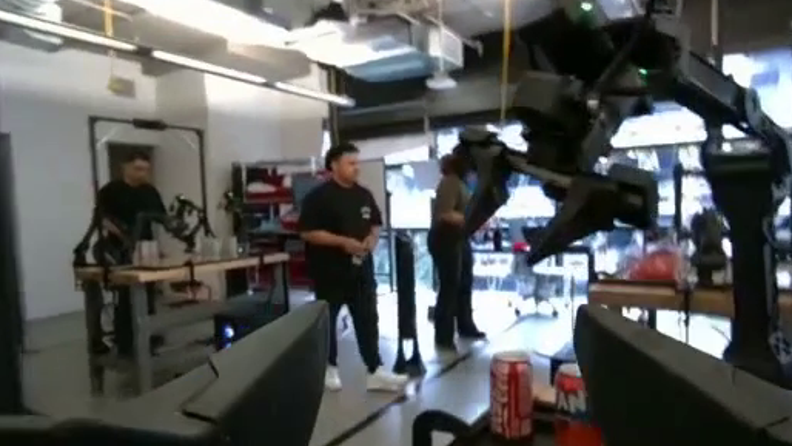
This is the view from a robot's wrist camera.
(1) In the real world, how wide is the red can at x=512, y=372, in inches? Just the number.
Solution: 2.4
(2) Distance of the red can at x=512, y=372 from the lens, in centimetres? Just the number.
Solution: 74.5
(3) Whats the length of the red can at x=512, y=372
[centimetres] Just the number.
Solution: 13.5
